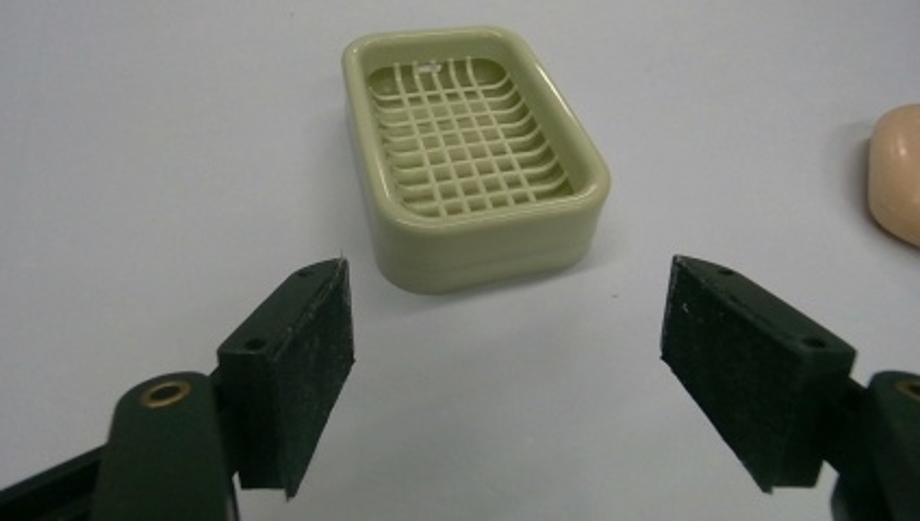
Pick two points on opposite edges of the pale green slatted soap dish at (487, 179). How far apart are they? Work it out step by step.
Actual span ≈ 8.4 cm
Edges: (364, 172), (583, 129)
Apparent span = √((583 - 364)² + (172 - 129)²) = 223 px
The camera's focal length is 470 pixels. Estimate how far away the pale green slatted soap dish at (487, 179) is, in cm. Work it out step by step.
Distance from the camera = focal length · actual span / apparent span = 470 · 8.4 / 223 = 17.7 cm
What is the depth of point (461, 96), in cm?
21.3
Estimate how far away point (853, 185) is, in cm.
21.7
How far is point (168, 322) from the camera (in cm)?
15.6
